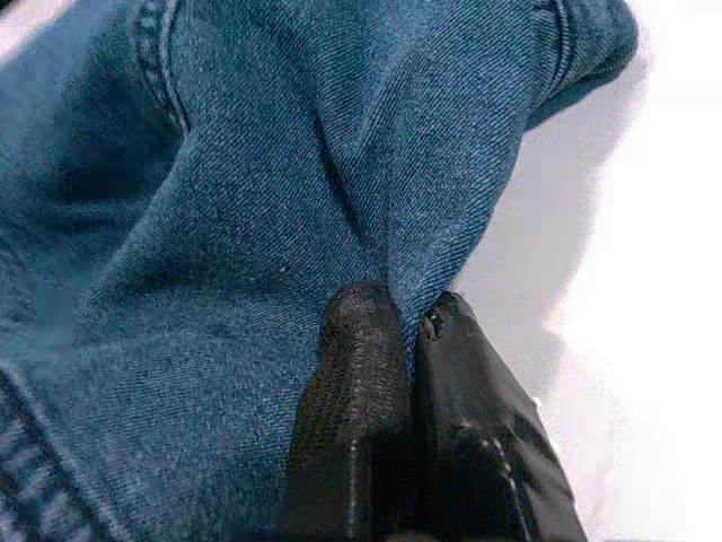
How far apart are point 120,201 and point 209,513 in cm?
9.0

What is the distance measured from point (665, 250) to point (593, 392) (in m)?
0.036

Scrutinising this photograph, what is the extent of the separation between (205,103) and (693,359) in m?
0.111

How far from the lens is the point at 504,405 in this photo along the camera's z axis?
0.203 ft

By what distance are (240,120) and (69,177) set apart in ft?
0.197

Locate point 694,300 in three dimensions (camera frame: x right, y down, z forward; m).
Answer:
(0.068, 0.006, 0.094)

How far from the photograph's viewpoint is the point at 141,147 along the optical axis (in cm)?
11.6

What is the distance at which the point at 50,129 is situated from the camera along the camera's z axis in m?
0.120

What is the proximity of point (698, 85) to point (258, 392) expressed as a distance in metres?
0.129

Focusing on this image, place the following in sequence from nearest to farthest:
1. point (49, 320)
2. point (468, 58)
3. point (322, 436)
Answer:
point (322, 436)
point (468, 58)
point (49, 320)

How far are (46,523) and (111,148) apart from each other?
88 millimetres

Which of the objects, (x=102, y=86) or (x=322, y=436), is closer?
(x=322, y=436)

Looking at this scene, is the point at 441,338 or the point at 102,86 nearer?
the point at 441,338

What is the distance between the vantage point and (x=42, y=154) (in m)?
0.123

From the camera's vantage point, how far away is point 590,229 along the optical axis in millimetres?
106

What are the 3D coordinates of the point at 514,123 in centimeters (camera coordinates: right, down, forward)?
(3.0, -2.9, 9.1)

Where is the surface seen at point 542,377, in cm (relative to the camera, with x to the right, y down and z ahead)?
(3.7, 2.2, 9.5)

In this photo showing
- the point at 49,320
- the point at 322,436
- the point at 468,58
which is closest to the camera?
the point at 322,436

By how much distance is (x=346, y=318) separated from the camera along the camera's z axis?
0.075 metres

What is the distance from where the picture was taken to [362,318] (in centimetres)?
7.4

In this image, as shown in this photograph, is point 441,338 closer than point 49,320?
Yes

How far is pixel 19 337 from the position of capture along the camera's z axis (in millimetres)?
118

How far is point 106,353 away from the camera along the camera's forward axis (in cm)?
8.4
